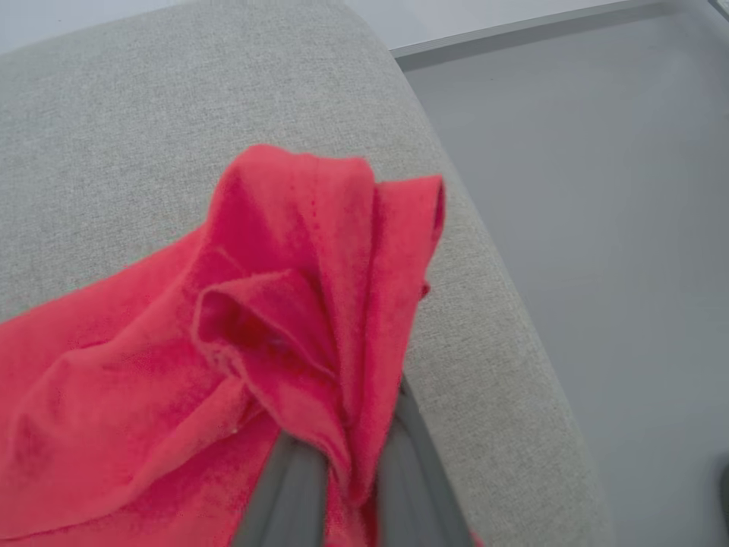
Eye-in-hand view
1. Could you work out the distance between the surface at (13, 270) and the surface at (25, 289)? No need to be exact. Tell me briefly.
~2cm
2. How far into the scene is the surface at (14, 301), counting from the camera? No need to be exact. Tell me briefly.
21cm or so.
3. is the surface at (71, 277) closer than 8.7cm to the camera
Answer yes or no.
No.
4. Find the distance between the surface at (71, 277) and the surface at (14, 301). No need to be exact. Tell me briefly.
It's about 3cm.
